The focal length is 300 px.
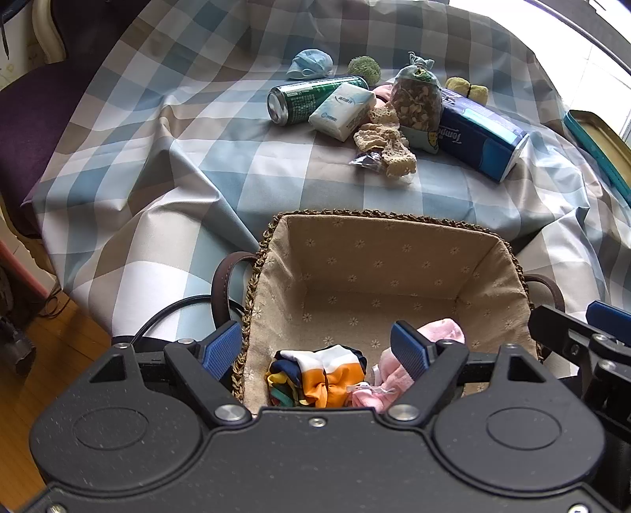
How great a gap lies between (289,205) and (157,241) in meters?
0.131

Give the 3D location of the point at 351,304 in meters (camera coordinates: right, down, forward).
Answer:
(0.034, 0.049, 0.304)

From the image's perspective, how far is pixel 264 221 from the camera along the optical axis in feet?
0.939

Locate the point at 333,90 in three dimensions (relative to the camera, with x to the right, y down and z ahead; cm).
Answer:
(1.9, -22.5, 35.2)

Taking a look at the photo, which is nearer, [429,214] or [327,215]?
[327,215]

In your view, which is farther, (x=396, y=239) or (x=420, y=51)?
(x=420, y=51)

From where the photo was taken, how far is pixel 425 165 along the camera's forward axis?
12.74 inches

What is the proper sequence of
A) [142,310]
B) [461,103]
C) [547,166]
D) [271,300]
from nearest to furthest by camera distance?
1. [142,310]
2. [271,300]
3. [461,103]
4. [547,166]

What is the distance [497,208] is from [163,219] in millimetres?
347

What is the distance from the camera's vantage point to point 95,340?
1.890 ft

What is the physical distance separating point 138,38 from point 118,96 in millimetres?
133

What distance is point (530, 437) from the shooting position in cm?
4.2

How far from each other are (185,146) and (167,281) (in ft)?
0.704

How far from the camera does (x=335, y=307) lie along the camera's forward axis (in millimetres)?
302

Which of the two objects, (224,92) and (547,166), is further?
(224,92)

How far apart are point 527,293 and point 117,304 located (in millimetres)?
346

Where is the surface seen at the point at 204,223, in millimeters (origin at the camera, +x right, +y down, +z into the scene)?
(-108, -32, 260)

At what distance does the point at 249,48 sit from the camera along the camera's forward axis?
20.96 inches

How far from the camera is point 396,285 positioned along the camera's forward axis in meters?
0.304

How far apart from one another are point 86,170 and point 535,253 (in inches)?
23.04

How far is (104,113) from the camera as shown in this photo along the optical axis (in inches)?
15.19

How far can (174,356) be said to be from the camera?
0.083 meters

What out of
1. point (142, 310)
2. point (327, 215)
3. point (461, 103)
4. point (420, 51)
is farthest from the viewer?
point (420, 51)
